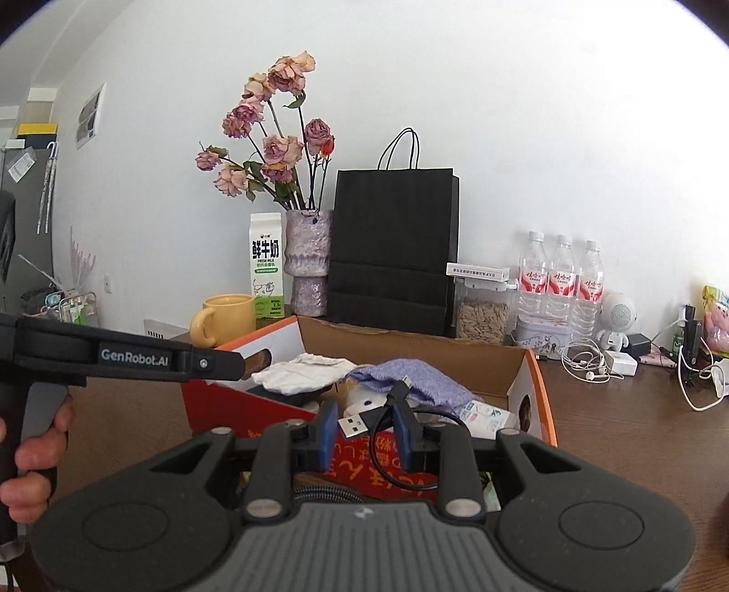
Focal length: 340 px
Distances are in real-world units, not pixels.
Question: Say how far the spot at pixel 519,331 is from the spot at pixel 638,375.
Answer: Taking depth into account, the spot at pixel 519,331 and the spot at pixel 638,375 are 25.4 cm apart.

Question: Distance of the spot at pixel 148,217 relative to the spot at pixel 495,348?
Answer: Between the spot at pixel 495,348 and the spot at pixel 148,217, the distance is 129.7 cm.

Question: If I'm looking through this camera, how far away is the spot at pixel 519,331?
Answer: Seen from the camera, the spot at pixel 519,331 lies at a depth of 56.3 cm.

Question: Please tell me the depth of the spot at pixel 315,334 as seen from the camera.
Answer: Measured from the camera, the spot at pixel 315,334 is 47.7 cm away.

Question: how much further is the spot at pixel 148,217 than the spot at pixel 638,375 from the cam
Answer: In this image, the spot at pixel 148,217 is behind the spot at pixel 638,375 by roughly 61.1 cm.

Question: Measure the spot at pixel 104,231 to the spot at pixel 280,102, straight line.
Answer: Straight-line distance, the spot at pixel 104,231 to the spot at pixel 280,102: 117.6 cm.

Question: Which is nearer to the camera, would you say: the spot at pixel 104,231 or the spot at pixel 280,102?
Answer: In the depth comparison of the spot at pixel 104,231 and the spot at pixel 280,102, the closer one is the spot at pixel 280,102.

Question: If I'm looking through this camera, how far away is the spot at pixel 495,348?
Answer: The distance between the lens and the spot at pixel 495,348 is 39.0 cm.

